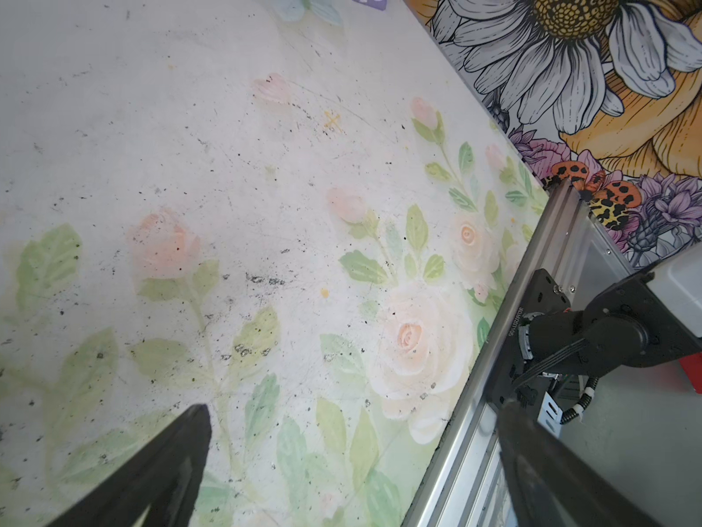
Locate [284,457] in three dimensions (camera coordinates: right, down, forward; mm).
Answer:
(-49, 133, 222)

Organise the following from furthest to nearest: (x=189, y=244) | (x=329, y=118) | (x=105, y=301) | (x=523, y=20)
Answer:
1. (x=523, y=20)
2. (x=329, y=118)
3. (x=189, y=244)
4. (x=105, y=301)

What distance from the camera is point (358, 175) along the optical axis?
31.2 centimetres

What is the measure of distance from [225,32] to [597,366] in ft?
1.508

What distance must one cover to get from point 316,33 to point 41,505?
425mm

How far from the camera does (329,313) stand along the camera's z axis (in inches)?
10.36

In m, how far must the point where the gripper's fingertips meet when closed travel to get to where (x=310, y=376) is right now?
0.157

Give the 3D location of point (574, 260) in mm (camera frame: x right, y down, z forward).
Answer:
(351, -5, 456)

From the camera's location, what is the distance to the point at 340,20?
0.356m

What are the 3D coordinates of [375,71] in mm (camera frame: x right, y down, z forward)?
(31, -224, 362)

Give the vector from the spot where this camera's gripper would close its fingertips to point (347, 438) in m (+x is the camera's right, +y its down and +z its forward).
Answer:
(-0.004, 0.085, 0.150)

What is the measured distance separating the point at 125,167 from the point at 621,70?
0.592 metres

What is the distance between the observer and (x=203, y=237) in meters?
0.233

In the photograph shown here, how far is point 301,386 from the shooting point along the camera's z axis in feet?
0.783

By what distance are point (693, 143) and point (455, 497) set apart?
0.528 m

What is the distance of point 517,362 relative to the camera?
0.339m

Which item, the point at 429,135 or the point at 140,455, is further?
the point at 429,135

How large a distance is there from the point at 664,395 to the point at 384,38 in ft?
2.194

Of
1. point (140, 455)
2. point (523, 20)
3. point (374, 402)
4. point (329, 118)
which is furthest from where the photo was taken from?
point (523, 20)

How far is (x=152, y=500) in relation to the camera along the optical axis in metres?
0.073

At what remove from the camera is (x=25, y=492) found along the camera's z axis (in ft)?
0.541

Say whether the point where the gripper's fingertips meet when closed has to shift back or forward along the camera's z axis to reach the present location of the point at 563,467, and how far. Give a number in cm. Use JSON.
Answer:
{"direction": "back", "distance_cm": 2.8}

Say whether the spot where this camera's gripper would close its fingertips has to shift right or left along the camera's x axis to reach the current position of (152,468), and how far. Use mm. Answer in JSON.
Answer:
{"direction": "left", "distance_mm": 47}

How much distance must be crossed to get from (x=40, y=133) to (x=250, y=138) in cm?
13.9

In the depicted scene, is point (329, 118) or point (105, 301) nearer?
point (105, 301)

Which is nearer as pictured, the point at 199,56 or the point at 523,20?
the point at 199,56

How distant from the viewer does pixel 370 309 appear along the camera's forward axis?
0.282 m
